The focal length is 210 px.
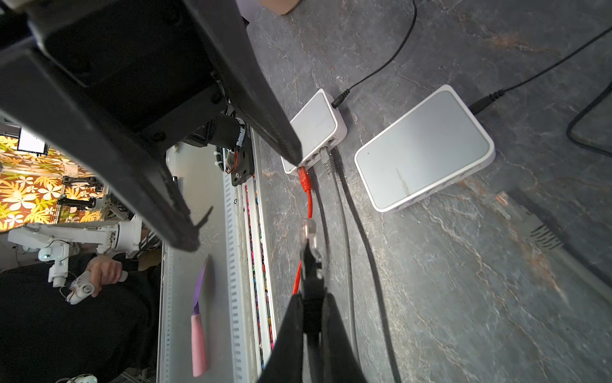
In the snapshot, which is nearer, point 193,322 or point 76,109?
point 76,109

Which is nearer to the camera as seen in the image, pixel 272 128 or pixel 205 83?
pixel 272 128

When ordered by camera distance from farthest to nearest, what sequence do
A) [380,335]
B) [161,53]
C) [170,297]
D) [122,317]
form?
1. [122,317]
2. [170,297]
3. [380,335]
4. [161,53]

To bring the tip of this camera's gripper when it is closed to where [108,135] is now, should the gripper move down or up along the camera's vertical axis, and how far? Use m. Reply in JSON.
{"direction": "up", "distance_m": 0.066}

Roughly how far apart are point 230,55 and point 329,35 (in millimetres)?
293

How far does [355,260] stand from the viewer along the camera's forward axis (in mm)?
242

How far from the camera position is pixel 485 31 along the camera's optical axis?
188mm

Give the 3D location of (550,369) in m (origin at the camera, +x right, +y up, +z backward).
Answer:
(0.155, -0.113, -0.139)

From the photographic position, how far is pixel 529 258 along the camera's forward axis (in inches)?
5.97

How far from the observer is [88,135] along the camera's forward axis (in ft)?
0.23

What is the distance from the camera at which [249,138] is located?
1.429 feet

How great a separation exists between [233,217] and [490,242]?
1.331 ft

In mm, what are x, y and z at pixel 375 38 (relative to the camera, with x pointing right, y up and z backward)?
(81, 168, -266)

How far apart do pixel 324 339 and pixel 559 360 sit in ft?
0.59

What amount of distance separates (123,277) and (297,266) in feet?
2.81

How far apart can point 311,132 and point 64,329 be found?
1091mm

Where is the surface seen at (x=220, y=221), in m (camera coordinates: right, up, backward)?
(-0.197, -0.078, -0.478)

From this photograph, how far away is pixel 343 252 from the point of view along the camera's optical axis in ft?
0.83

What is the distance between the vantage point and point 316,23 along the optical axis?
345 mm

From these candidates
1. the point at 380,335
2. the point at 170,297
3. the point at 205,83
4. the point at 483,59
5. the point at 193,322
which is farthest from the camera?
the point at 170,297

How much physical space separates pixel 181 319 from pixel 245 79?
0.66 metres

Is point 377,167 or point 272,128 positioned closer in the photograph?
point 272,128

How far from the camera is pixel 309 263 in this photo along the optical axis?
89 millimetres

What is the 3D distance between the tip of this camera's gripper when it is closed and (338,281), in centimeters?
17.2

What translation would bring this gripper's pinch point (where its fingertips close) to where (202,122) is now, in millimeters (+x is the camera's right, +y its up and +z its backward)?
(-67, 87, -42)

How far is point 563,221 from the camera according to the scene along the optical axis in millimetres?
144

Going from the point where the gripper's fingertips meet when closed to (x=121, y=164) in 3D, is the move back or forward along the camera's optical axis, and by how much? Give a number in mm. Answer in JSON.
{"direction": "back", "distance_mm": 23}
